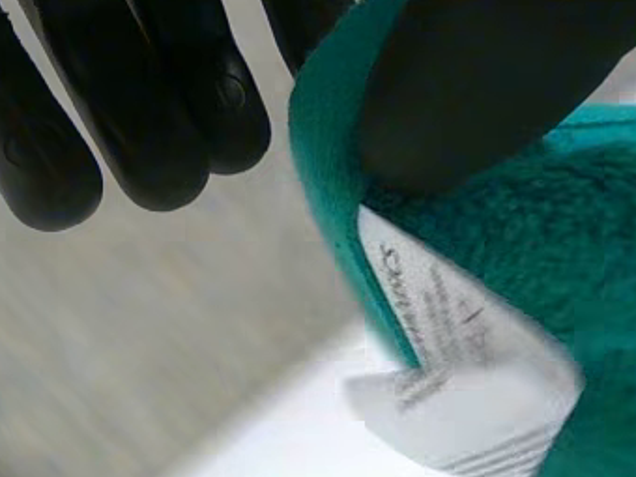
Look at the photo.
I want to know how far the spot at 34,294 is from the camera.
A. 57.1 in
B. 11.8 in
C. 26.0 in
C
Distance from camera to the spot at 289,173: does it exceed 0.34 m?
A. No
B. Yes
B
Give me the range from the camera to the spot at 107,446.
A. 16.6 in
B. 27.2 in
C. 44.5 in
B
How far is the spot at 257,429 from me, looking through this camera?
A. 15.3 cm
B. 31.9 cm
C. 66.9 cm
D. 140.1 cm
C
